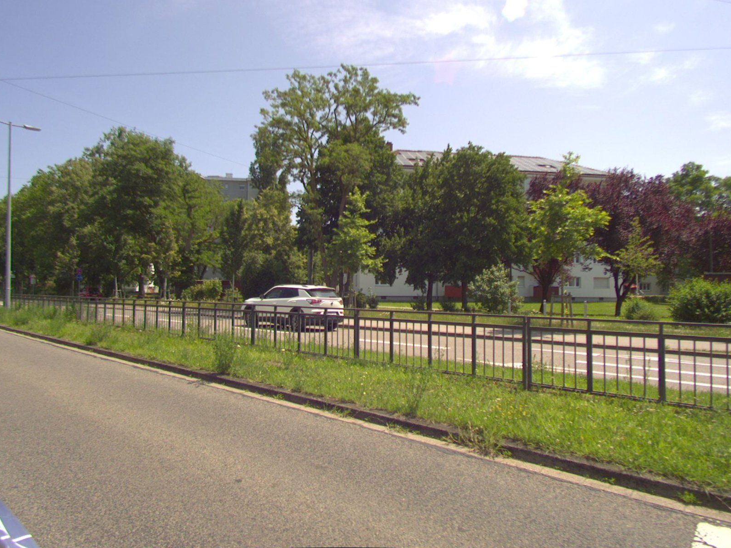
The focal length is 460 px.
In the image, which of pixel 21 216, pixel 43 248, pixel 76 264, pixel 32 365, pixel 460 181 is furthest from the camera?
pixel 21 216

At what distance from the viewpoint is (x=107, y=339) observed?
34.4 ft

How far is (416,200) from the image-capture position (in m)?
30.2

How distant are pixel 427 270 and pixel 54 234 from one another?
49309mm

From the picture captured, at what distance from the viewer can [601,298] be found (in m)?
53.7

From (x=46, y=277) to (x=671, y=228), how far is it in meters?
61.2

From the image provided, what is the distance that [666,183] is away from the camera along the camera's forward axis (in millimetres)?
32740

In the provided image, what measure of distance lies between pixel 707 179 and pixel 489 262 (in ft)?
166

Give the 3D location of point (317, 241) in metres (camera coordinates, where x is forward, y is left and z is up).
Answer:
(32.70, 3.49, 2.29)

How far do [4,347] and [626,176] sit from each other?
3413 centimetres

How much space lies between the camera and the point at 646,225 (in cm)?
2972

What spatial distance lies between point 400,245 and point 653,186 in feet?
61.1

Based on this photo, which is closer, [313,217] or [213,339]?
[213,339]

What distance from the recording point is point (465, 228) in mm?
26323

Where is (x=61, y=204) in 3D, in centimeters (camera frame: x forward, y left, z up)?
(5475, 3750, 837)

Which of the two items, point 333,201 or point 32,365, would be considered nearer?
point 32,365

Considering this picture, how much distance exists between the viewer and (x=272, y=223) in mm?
44183

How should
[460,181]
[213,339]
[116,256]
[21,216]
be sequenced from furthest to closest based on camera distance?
[21,216] → [116,256] → [460,181] → [213,339]

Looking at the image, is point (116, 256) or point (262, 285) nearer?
point (262, 285)

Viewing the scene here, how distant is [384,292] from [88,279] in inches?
1465

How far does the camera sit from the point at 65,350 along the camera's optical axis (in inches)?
392

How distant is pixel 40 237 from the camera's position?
59.9m

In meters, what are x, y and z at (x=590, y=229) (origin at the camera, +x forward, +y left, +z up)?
(16.16, -7.78, 1.50)
